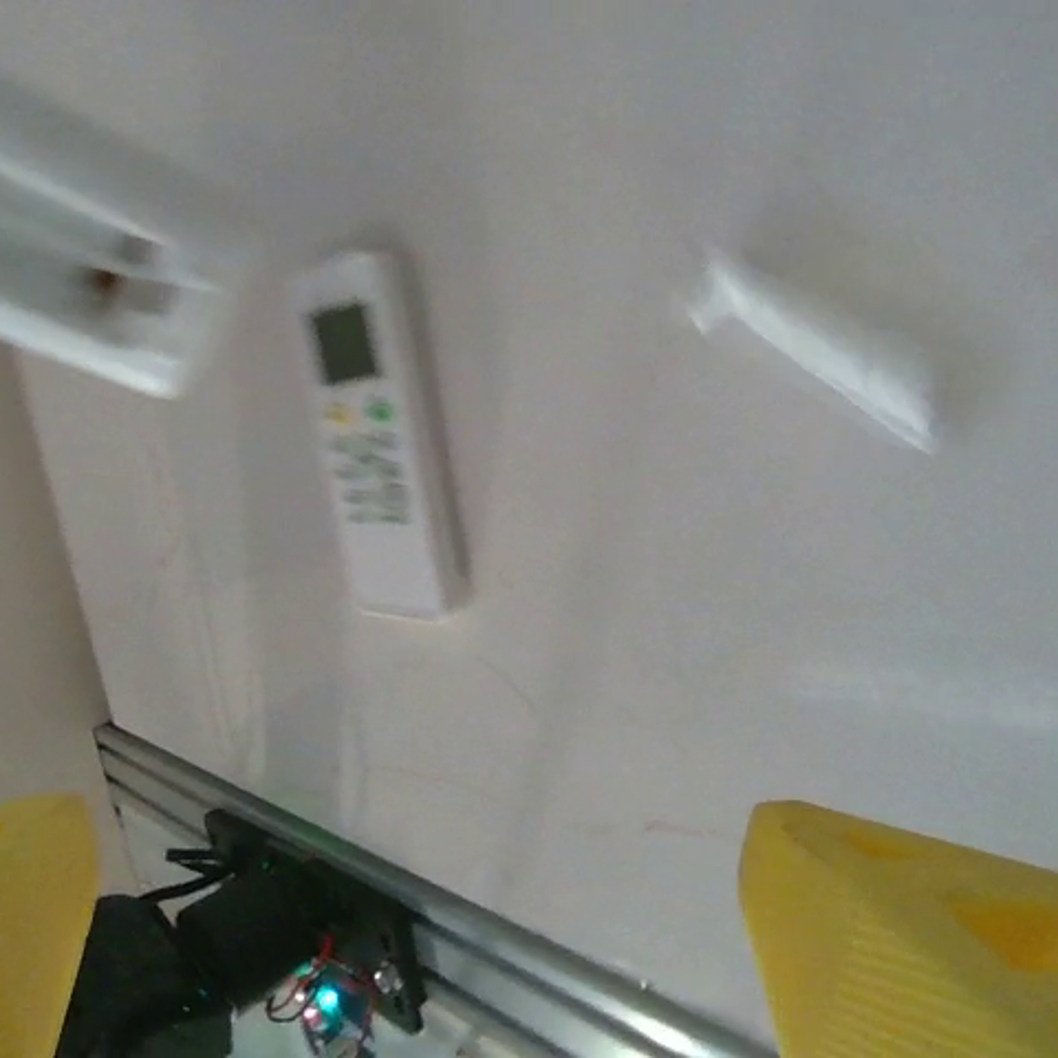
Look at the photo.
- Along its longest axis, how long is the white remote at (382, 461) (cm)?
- 13.0 cm.
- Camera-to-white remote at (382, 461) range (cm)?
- 30.6 cm.
